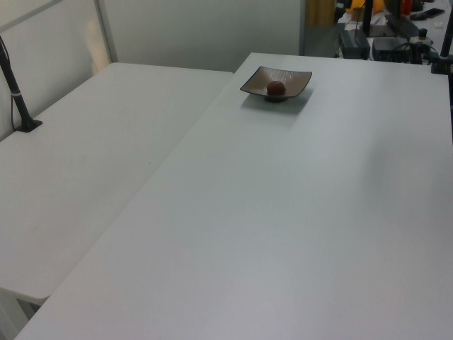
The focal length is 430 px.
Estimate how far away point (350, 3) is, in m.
1.143
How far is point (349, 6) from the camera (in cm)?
114.7
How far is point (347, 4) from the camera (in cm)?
114.7
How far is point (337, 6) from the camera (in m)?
1.064
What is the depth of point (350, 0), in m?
1.139
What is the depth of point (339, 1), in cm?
104.3
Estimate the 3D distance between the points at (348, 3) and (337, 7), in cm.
10.1
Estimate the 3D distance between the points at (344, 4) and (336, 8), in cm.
2.1
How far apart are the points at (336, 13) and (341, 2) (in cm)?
3.1
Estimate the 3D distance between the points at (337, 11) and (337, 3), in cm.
1.9
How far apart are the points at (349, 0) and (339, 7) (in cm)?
10.0
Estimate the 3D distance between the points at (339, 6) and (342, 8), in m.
0.012
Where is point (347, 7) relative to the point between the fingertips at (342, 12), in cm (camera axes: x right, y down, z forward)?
2.0, -2.4, 3.0
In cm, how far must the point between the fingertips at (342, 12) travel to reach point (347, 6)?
4.4
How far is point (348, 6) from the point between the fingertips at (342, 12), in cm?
4.4
